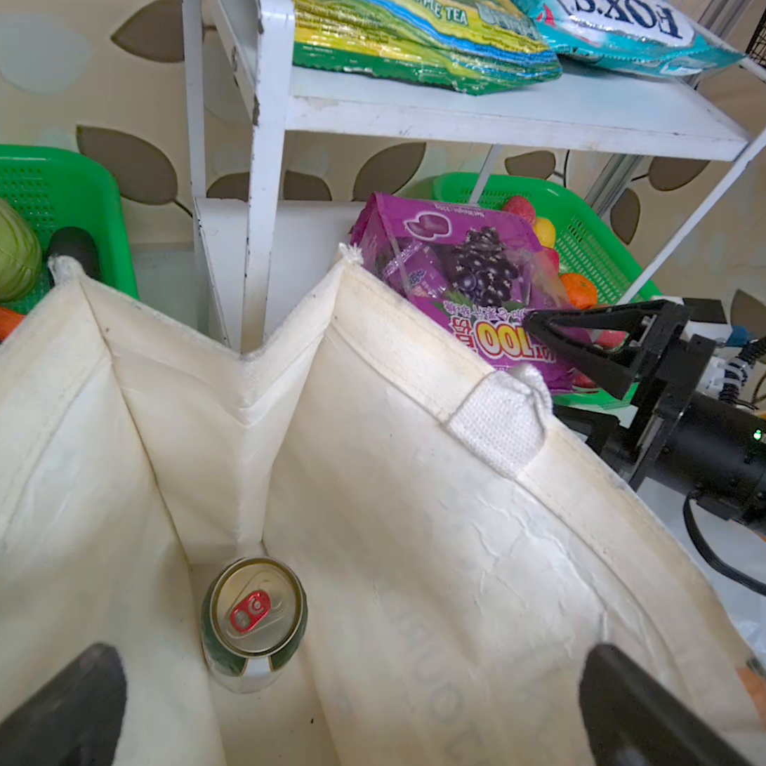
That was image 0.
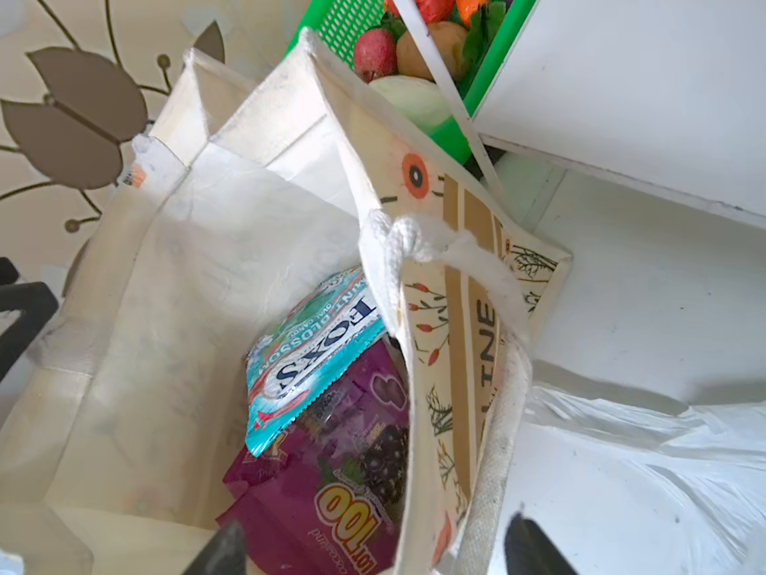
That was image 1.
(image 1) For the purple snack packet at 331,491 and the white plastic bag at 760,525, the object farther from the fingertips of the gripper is the white plastic bag.
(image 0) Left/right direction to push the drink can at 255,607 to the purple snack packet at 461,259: right.
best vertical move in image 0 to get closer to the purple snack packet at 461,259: up
